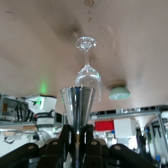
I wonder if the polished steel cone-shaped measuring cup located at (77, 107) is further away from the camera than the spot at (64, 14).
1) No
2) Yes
1) No
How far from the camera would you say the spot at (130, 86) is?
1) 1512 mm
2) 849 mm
2) 849 mm
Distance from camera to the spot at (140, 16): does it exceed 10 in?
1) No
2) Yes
2) Yes
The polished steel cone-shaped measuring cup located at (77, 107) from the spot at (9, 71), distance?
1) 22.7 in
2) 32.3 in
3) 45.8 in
1) 22.7 in
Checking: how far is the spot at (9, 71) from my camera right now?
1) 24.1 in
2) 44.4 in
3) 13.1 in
1) 24.1 in
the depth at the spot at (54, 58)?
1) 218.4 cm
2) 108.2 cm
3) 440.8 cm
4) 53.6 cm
4) 53.6 cm
